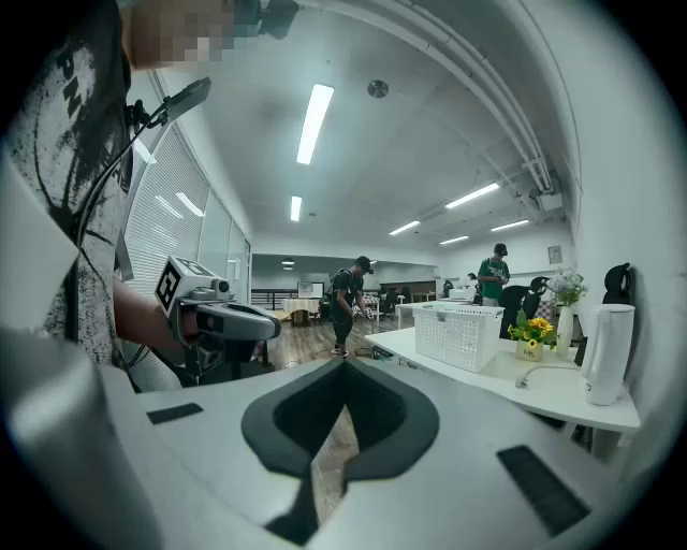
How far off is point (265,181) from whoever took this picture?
Around 11.1 feet

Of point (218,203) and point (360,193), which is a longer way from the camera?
Point (360,193)

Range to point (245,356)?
Around 0.6 feet

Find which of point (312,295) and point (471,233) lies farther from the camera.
Point (471,233)

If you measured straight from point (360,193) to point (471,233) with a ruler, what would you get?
Around 15.8 feet

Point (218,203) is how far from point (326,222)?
Around 12.7 feet

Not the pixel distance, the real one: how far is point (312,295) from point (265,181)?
Around 10.9 feet

